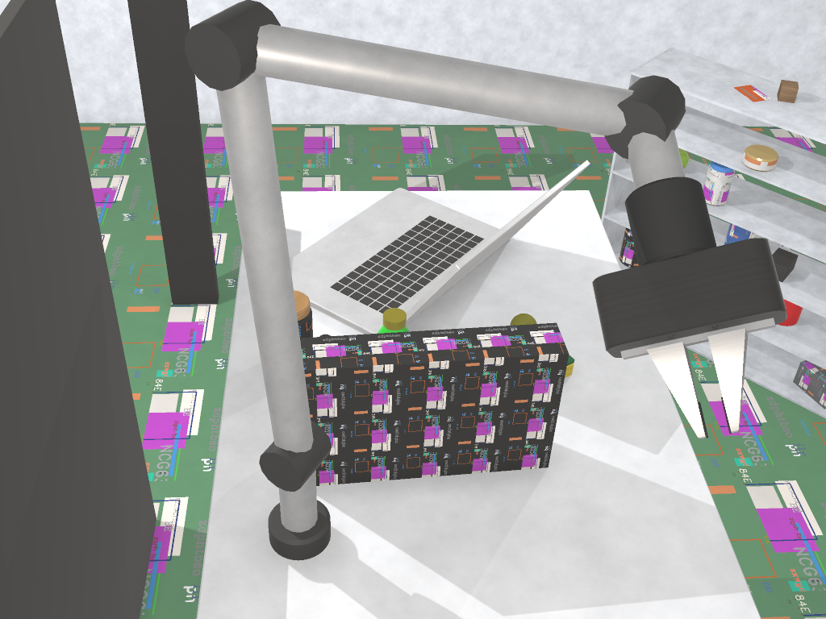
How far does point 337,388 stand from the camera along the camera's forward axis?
1092mm

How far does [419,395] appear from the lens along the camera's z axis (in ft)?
3.665

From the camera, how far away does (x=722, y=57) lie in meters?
3.771

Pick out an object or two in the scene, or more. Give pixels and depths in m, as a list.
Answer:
- box (435,400): 1.126 m

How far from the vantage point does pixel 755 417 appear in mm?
2616

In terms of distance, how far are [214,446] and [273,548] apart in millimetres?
1399

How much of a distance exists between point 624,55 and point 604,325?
319.1cm

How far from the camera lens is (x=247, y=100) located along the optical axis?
2.559 feet

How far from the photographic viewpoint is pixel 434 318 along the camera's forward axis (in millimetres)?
1457

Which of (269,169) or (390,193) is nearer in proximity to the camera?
(269,169)

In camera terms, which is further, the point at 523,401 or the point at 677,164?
the point at 523,401

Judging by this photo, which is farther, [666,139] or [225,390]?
[225,390]

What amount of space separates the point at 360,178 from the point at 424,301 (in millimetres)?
2276

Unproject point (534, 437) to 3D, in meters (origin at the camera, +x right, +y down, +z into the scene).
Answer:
(0.149, 0.157, 1.189)

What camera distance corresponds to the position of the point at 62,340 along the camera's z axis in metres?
1.514

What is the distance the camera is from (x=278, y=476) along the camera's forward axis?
1026mm

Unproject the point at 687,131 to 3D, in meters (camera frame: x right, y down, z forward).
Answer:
(0.742, -0.480, 2.609)

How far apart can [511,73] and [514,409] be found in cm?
47.8
